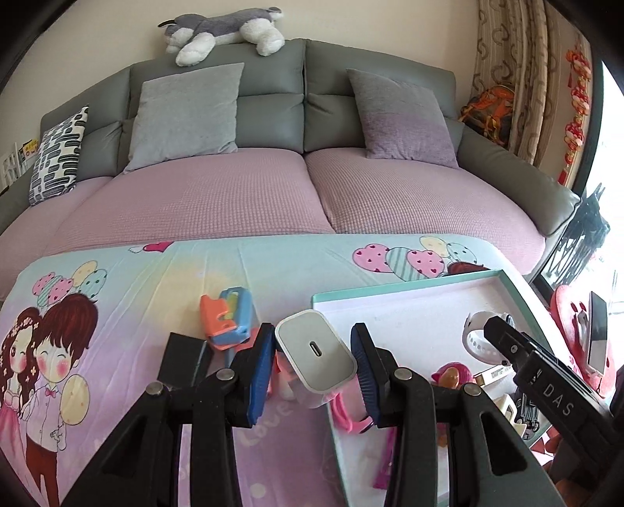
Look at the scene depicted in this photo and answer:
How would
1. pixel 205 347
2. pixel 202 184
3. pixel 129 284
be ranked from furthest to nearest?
pixel 202 184
pixel 129 284
pixel 205 347

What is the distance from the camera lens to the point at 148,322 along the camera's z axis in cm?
22.6

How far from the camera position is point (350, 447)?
15.7 centimetres

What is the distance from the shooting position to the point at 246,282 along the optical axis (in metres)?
0.284

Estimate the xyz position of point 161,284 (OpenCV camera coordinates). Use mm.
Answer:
(-193, 21, 266)

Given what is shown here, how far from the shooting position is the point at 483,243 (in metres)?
0.392

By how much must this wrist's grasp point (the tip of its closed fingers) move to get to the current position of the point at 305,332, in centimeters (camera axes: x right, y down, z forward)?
(-0.2, -0.5, -2.2)

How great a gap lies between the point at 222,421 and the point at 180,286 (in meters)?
0.254

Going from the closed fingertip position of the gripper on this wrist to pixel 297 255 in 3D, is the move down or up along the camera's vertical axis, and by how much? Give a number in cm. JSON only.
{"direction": "up", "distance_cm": 5.3}

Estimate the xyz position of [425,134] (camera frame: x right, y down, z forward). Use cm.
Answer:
(40.8, -47.9, 68.7)

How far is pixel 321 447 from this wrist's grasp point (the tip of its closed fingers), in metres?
0.117

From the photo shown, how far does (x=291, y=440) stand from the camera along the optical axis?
0.162 metres

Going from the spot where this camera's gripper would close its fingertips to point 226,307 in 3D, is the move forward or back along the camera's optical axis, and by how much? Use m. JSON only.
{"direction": "forward", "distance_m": 0.094}

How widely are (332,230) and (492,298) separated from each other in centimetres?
30.6

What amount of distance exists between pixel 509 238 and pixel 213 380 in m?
0.722

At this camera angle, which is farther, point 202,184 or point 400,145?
point 400,145

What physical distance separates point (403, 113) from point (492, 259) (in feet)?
2.012

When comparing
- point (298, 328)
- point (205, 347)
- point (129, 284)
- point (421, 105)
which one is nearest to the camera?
point (298, 328)

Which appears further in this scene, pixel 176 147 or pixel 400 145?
pixel 400 145

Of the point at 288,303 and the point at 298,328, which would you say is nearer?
the point at 298,328

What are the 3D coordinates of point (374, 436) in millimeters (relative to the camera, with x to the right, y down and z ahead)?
(54, 144, 163)

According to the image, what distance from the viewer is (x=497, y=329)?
128 millimetres

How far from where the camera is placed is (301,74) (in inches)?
29.48

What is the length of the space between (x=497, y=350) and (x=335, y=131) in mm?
856

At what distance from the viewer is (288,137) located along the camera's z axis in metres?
0.786

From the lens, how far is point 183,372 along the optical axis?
0.173 m

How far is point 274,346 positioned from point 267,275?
188mm
